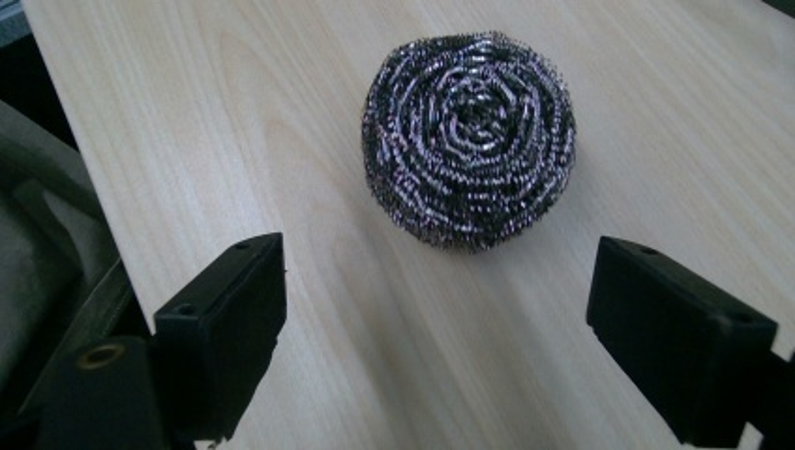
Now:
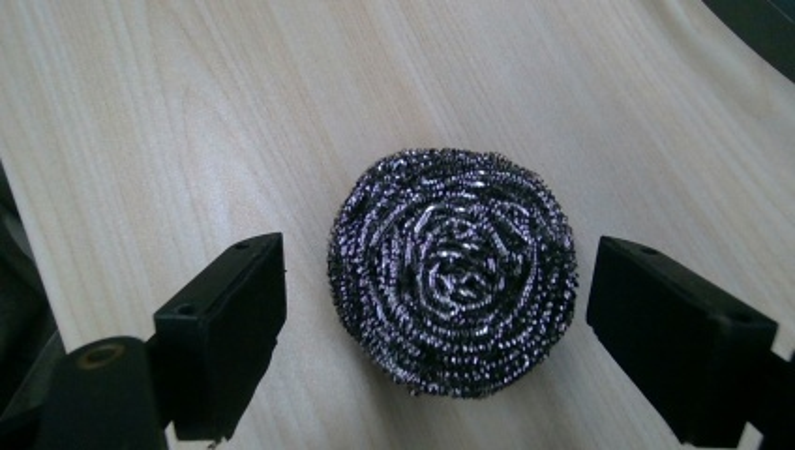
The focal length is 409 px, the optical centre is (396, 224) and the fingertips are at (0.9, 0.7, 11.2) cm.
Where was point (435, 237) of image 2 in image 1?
[453, 94]
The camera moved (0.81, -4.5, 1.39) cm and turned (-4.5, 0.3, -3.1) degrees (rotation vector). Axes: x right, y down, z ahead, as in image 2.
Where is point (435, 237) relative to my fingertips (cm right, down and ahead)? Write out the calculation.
Match in image 1: (453, 94)
Lens distortion: small
With the camera's turn undone = (453, 94) rotated by (4.5, -0.3, 3.1) degrees = (460, 61)
Parallax in y = 61 - 237 = -176 px
Pixels from centre = 61 - 224 = -163 px
Depth = (focal length * move down - pixels from centre * move ahead) / parallax = (409 * (-4.5) - (-163) * 1.39) / (-176) = (-1840.5 - (-226.57)) / (-176) = -1613.93 / (-176) = 9.2 cm
Right of the camera = (x - centre x) * depth / focal length = (435 - 396) * 9.2 / 409 = 0.9 cm
Down from the camera = (y - centre y) * depth / focal length = (237 - 224) * 9.2 / 409 = 0.3 cm
Offset = (right, down, depth) - fingertips = (0.9, 0.3, 9.2) - (0.9, 0.7, 11.2) = (0.0, -0.4, -2.0) cm
Between the fingers? yes
